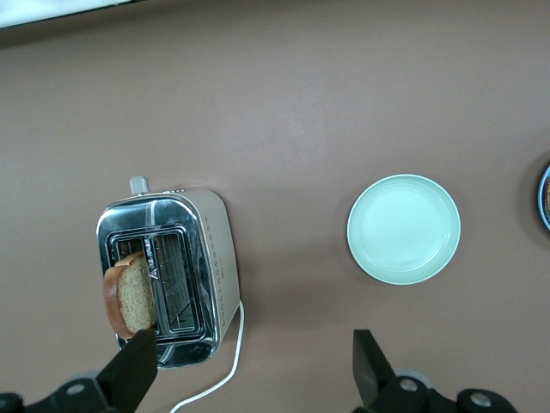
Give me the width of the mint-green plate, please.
7.8 inches
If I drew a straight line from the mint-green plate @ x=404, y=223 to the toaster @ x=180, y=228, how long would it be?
15.5 inches
